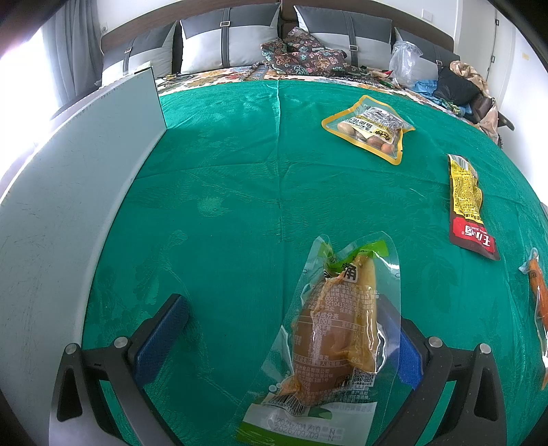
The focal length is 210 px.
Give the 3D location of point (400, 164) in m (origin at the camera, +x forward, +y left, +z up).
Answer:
(0.193, -0.136, 0.078)

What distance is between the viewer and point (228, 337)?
102 mm

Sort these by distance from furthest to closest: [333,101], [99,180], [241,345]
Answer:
[333,101]
[99,180]
[241,345]

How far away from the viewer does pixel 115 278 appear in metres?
0.119

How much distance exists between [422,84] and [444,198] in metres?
1.252

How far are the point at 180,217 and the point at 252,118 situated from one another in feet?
0.571

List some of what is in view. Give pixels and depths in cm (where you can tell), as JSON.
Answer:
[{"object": "pale grey flat panel", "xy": [68, 205]}, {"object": "green textured cloth", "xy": [222, 178], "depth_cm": 17.5}]

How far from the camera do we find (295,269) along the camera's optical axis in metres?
0.126

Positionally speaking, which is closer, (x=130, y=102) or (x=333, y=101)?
(x=130, y=102)

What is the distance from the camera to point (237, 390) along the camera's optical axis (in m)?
0.085

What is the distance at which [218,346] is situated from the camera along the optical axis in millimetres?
99

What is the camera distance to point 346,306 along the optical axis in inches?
3.43

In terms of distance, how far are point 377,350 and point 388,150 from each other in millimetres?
192

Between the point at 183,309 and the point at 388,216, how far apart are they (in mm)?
157

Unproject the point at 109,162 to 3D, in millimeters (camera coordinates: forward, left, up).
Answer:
(140, 154, 67)

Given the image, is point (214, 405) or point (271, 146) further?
point (271, 146)

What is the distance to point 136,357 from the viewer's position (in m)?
0.058

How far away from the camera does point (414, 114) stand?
0.307 metres
